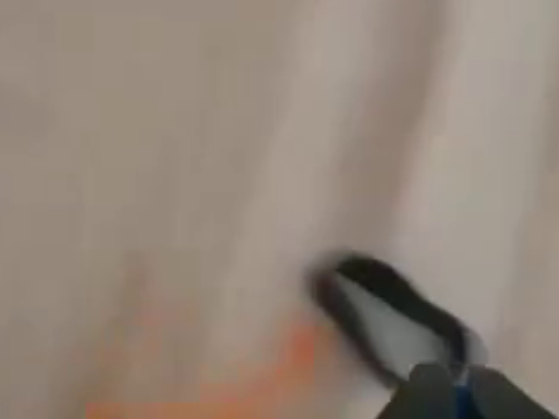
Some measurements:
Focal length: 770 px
Operator: Compute the depth of the spot at (103, 260) in camera coordinates.
Robot: 22.1 cm
Operator: Using depth, how far is the spot at (457, 105) from the spot at (101, 115)?
Robot: 10.9 cm
Operator: How far away does the spot at (101, 115) sit from the point where this was shot?
Robot: 22.8 cm
Operator: What's the z-distance of the spot at (415, 355) from the camera?
Robot: 22.6 cm
Operator: please estimate depth for the spot at (3, 165)
Robot: 22.1 cm
